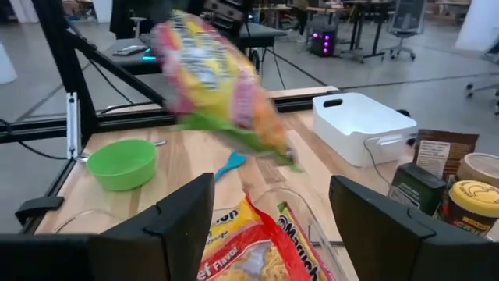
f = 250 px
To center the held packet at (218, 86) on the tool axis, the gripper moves 1.2in left and 1.3in up.
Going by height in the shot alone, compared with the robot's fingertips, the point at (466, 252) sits lower.
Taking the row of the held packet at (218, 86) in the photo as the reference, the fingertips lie below it.
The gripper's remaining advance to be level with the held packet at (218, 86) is 2.6in.
